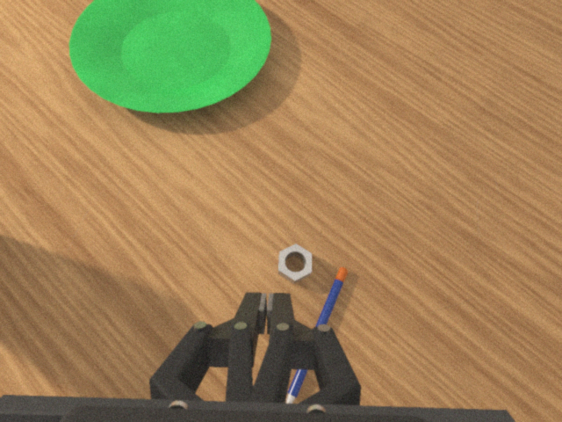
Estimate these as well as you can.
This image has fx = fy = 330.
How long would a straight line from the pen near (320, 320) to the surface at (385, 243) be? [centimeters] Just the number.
8.7

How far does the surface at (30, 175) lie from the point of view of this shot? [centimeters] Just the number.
29.2

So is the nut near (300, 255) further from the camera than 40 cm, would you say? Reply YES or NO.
NO

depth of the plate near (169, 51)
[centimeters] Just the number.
35.4

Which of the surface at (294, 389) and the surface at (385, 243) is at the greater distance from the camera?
surface at (385, 243)

